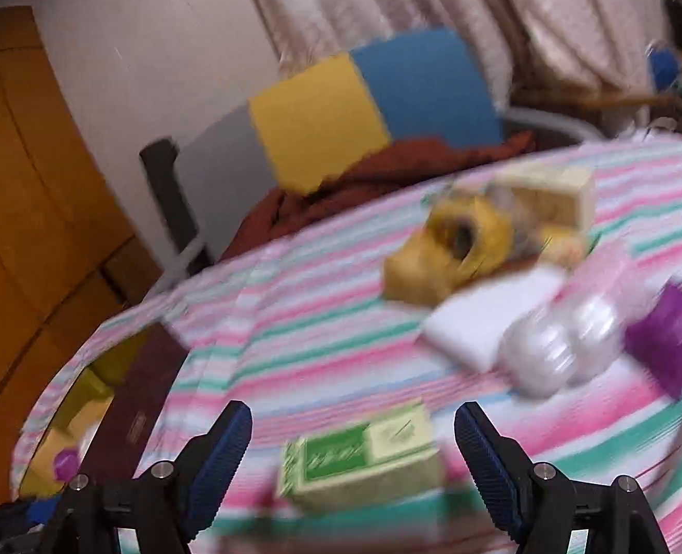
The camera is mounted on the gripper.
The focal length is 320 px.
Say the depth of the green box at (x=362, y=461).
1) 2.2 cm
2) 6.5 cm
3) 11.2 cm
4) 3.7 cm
3
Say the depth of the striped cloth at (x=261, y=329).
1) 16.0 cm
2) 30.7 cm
2
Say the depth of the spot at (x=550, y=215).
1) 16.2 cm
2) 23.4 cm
2
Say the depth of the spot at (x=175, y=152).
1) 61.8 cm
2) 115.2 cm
2
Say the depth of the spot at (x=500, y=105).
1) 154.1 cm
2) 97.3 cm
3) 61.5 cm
2
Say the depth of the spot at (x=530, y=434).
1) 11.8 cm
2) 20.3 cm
1
